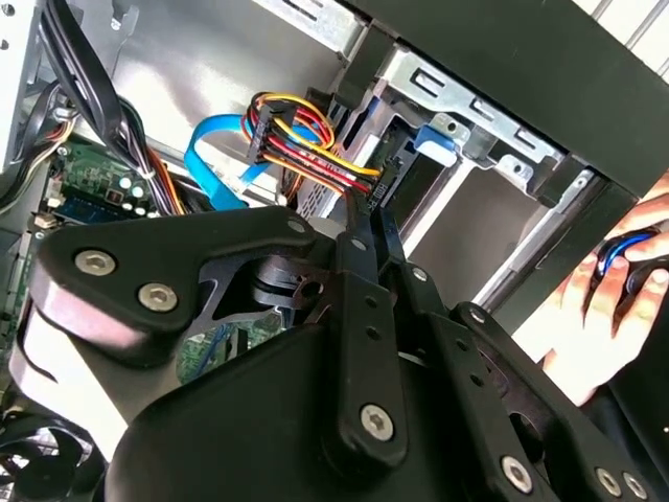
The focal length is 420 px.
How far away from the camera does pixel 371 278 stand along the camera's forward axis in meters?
0.118

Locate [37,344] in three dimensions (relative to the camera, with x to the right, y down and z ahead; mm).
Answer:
(-53, 17, 73)

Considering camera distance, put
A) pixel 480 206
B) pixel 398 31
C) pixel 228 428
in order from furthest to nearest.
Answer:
pixel 480 206 → pixel 398 31 → pixel 228 428

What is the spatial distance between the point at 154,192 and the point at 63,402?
0.634 ft

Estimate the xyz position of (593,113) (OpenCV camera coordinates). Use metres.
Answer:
(0.092, -0.047, 0.145)

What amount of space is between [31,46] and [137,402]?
0.123 metres

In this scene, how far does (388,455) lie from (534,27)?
0.433 feet

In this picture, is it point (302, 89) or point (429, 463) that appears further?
point (302, 89)

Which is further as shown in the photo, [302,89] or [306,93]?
[302,89]

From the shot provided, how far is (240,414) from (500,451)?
44mm

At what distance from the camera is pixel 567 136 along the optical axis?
14.8 cm

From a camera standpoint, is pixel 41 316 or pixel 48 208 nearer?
pixel 41 316

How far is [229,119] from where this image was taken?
0.178 metres

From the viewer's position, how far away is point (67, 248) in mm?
71

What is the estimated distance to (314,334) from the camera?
0.292 feet

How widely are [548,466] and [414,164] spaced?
0.377 ft

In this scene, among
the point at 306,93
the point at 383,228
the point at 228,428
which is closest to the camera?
the point at 228,428

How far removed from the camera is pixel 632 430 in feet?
1.742

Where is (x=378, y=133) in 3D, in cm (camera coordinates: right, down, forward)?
(1.9, -4.7, 17.1)

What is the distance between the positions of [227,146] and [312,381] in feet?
0.868

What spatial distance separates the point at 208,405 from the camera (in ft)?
0.208

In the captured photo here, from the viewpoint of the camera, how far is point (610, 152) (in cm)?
15.3

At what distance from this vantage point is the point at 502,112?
0.146 m
